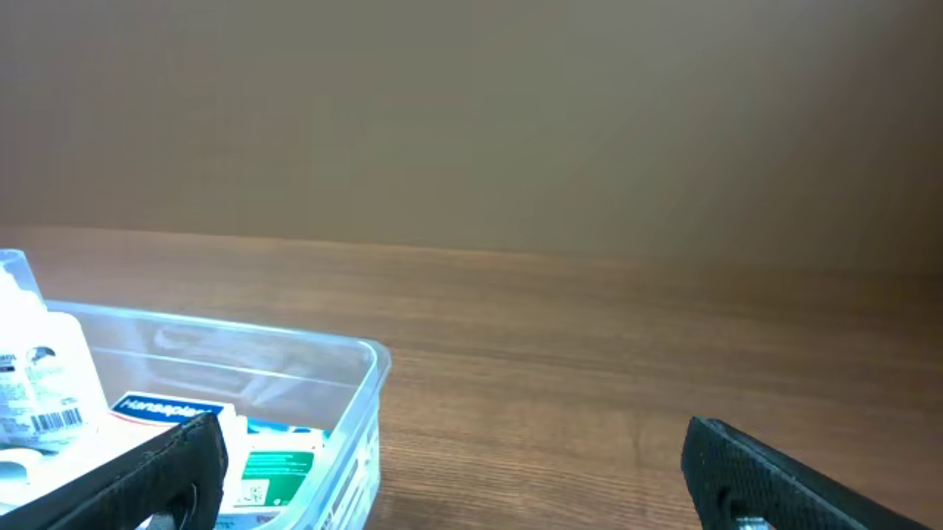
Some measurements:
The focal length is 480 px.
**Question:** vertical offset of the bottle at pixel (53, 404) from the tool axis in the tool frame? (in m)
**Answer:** Down 0.130 metres.

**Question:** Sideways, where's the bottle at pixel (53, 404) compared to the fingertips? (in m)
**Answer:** Left 0.257 metres.

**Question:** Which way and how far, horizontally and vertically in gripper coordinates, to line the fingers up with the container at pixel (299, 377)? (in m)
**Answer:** Left 0.107 metres; down 0.121 metres.

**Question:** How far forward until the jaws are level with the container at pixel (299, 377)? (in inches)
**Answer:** 6.8 inches.

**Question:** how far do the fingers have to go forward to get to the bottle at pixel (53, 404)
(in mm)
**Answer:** 157 millimetres.

